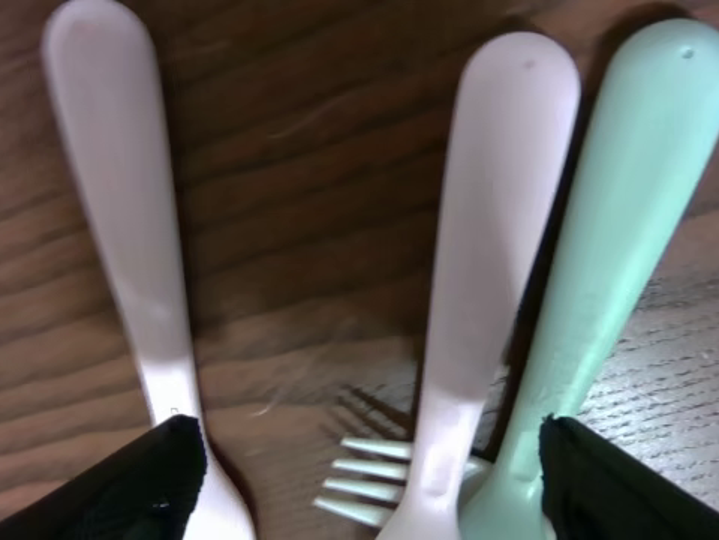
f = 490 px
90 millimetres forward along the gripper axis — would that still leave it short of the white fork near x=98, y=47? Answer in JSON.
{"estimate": false}
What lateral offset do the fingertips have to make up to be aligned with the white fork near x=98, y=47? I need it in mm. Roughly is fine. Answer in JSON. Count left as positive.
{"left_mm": 53}
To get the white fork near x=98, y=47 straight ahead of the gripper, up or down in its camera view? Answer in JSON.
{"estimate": "up"}
